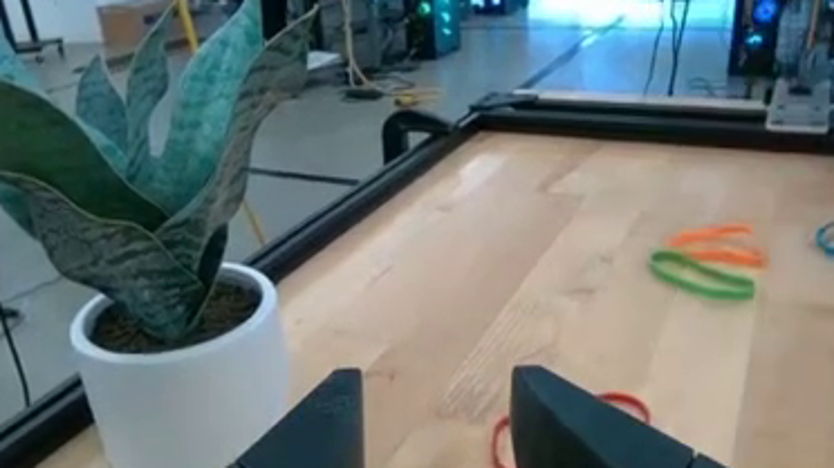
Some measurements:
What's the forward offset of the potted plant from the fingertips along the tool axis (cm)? approx. 17.7 cm
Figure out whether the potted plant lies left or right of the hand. left
